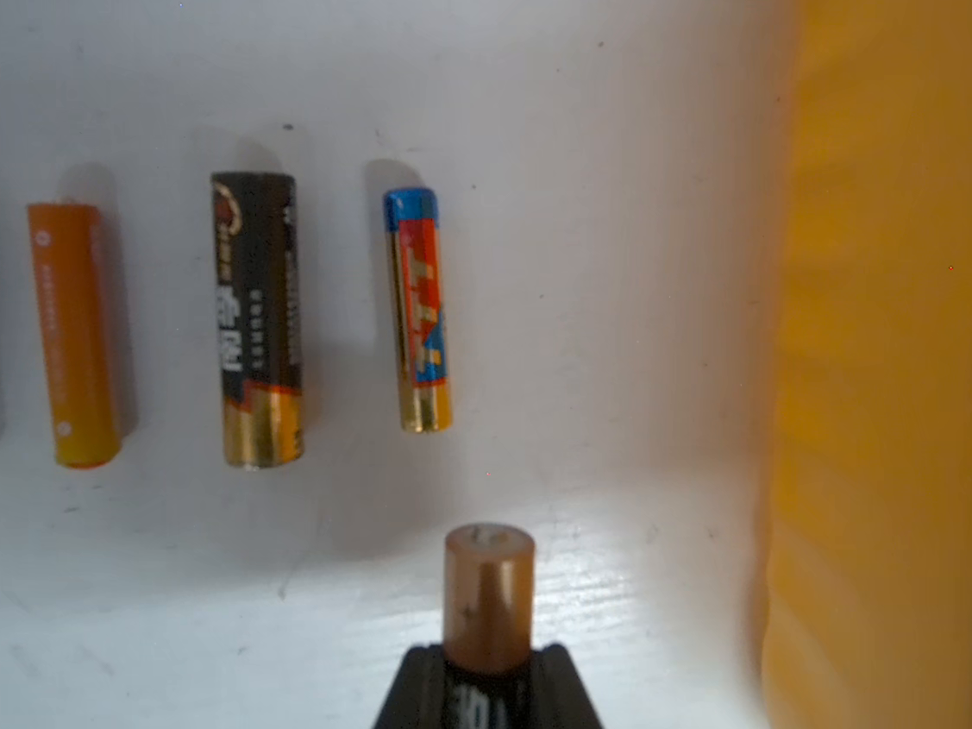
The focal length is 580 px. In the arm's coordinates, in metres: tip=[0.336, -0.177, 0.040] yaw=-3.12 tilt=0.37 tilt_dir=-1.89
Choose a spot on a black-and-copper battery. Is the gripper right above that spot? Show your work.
Black-and-copper battery: at (486, 593)
Where the gripper would land: (491, 668)
Offset right in the picture ≈ -0.003 m
Offset up in the picture ≈ 0.018 m
Picture right, in the arm's axes = (cos(yaw), sin(yaw)) = (cos(-3.12), sin(-3.12)) = (-1.000, -0.022)
Picture up, in the arm's axes = (-sin(yaw), cos(yaw)) = (0.022, -1.000)
Move = offset right · picture right + offset up · picture up = -0.003 · (-1.000, -0.022) + 0.018 · (0.022, -1.000) = (0.003, -0.018) m
Target = tip + move = (0.336, -0.177) + (0.003, -0.018) = (0.339, -0.195) m
Length of the move = √(0.003² + (-0.018)²) = 0.018 m
Lined up (within 0.02 m)? 0.018 < 0.02, so yes
